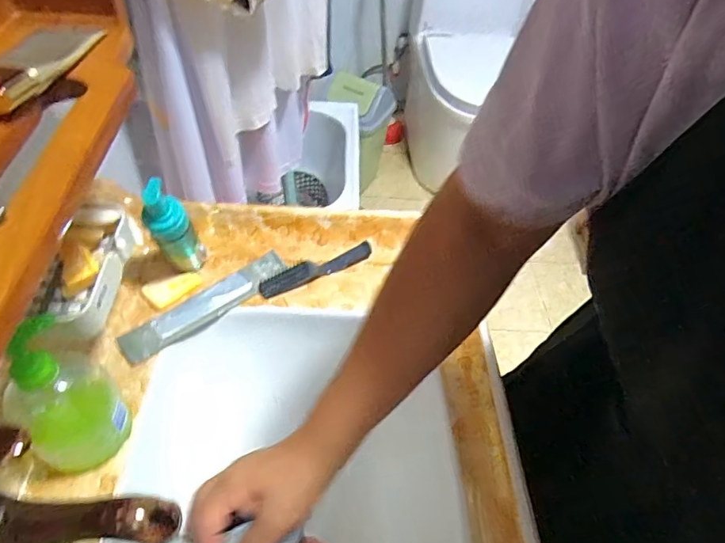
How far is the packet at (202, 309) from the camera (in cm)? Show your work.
Opposite edges: (123, 355), (285, 263)
Actual size ≈ 22.7 cm
Size in the image = √((285 - 123)² + (355 - 263)²) = 186 px
Focal length ≈ 470 px
Depth = focal length × actual size / size in the image = 470 × 22.7 / 186 = 57.4 cm
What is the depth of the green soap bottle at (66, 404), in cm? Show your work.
Opposite edges: (3, 413), (130, 413)
Actual size ≈ 11.1 cm
Size in the image = 130 - 3 = 127 px
Depth = focal length × actual size / size in the image = 470 × 11.1 / 127 = 41.1 cm
